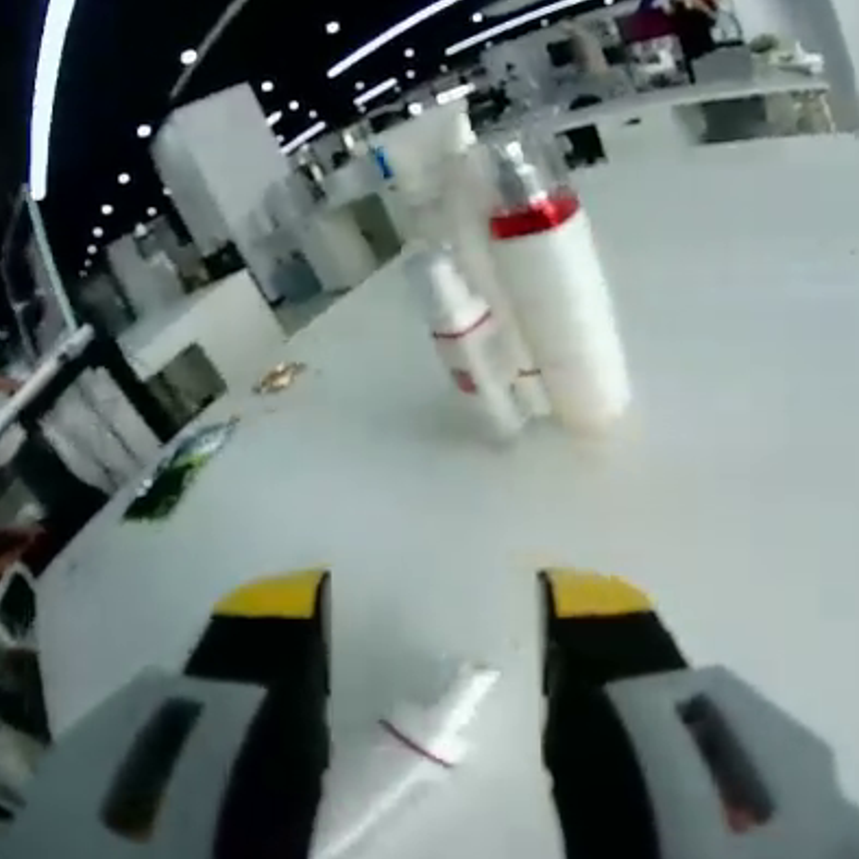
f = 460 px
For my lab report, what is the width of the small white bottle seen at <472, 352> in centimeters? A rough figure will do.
Around 3 cm, I'd say.
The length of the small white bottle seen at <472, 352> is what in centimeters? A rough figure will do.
Around 11 cm long.
